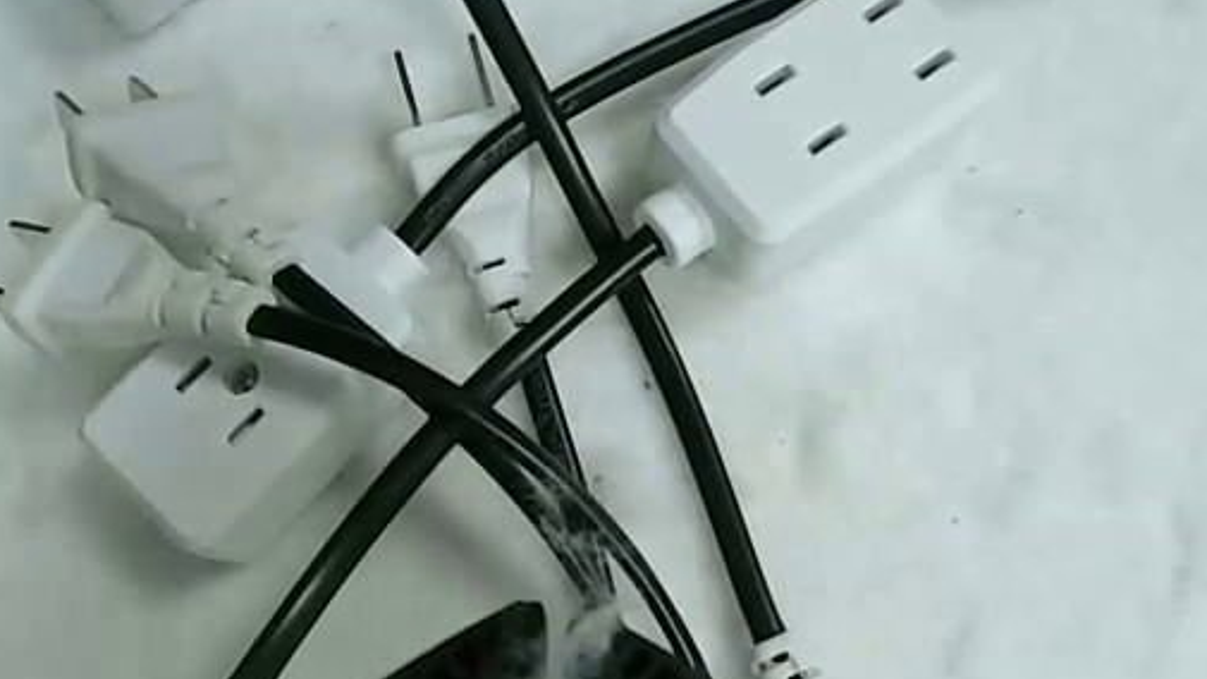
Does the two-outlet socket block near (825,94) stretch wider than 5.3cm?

nope

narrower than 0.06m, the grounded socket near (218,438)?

yep

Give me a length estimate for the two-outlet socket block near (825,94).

4.7cm

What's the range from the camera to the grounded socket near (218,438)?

16.5cm

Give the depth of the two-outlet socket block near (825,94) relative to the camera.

16.3cm

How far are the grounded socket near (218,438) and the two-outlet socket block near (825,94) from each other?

10.5cm

